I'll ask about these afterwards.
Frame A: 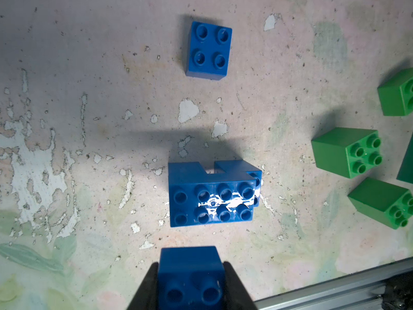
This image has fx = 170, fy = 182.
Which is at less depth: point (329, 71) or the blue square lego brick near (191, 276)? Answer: The blue square lego brick near (191, 276).
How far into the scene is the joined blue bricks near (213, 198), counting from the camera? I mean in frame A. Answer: About 127 mm.
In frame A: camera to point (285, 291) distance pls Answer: About 243 mm.
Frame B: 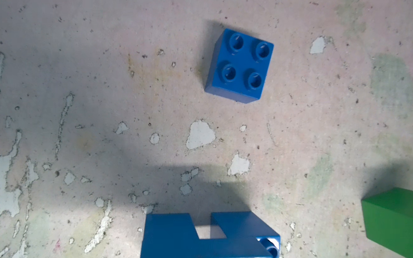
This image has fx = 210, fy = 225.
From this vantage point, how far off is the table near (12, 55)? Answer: About 111 mm.
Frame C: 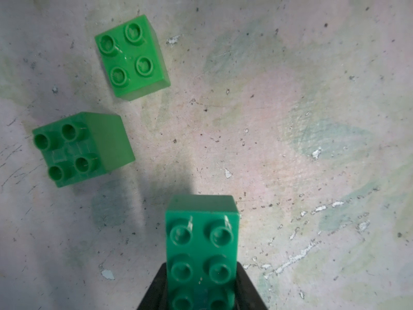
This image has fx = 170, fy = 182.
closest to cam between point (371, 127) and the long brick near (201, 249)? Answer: The long brick near (201, 249).
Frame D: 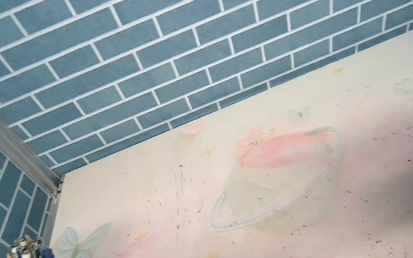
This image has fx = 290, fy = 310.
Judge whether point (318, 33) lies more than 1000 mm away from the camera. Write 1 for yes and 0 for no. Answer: 0
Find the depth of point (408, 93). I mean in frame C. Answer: About 114 mm.
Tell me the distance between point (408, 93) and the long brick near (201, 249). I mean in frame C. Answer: About 152 mm.
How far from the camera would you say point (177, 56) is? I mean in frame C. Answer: About 113 mm.
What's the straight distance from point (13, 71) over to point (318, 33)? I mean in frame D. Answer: About 598 mm.
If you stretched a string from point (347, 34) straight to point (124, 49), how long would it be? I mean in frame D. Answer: About 466 mm.
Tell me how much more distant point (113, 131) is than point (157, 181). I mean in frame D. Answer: About 118 mm.
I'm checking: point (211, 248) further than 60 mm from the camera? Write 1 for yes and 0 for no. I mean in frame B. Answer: 1
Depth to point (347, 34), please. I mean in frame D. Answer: About 626 mm.
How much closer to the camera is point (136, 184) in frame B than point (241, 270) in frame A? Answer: 90 mm.
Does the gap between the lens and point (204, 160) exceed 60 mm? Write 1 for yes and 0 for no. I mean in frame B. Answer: 1
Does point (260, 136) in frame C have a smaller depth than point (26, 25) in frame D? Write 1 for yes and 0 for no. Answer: 1
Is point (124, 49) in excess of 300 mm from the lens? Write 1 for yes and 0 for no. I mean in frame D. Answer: 1
